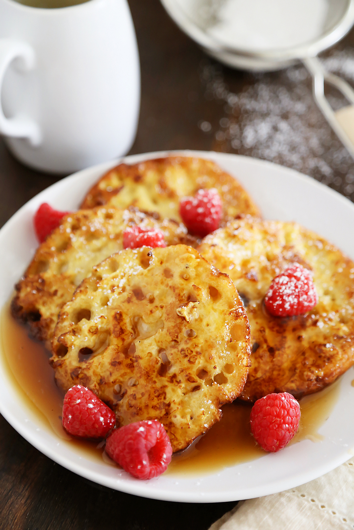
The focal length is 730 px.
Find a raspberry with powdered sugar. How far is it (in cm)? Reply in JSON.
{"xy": [291, 292], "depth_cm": 33.4}
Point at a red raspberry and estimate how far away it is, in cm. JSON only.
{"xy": [141, 448], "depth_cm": 28.8}
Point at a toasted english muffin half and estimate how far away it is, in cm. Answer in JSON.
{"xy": [156, 340], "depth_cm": 31.3}
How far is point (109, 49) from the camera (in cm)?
39.5
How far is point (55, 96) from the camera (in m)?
0.397
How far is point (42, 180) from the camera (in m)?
0.449
